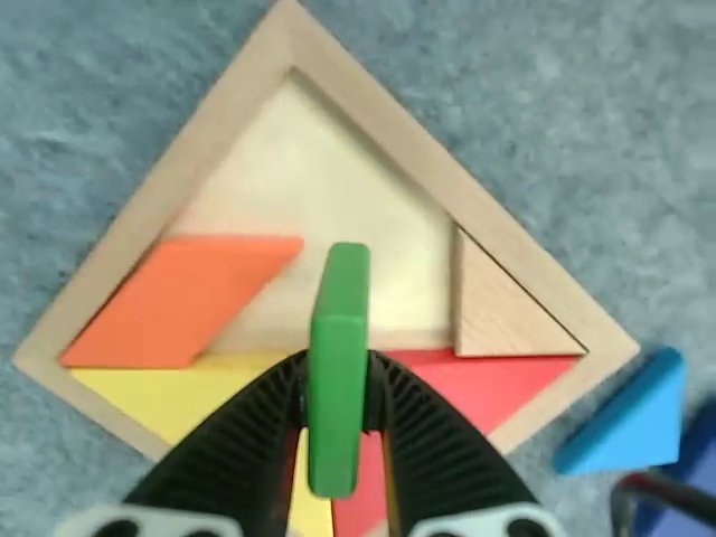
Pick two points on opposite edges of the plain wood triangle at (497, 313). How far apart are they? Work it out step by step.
Actual size ≈ 2.5 cm
Endpoints: (457, 355), (522, 288)
Apparent size = √((522 − 457)² + (355 − 288)²) = 93 px
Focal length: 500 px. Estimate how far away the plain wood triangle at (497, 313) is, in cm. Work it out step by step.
Distance from the camera = focal length × actual size / apparent size = 500 × 2.5 / 93 = 13.4 cm
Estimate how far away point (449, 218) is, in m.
0.128
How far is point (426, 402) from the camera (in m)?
0.103
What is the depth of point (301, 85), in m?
0.116
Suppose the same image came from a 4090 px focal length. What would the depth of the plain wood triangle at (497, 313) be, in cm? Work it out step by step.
Distance from the camera = focal length × actual size / apparent size = 4090 × 2.5 / 93 = 109.9 cm
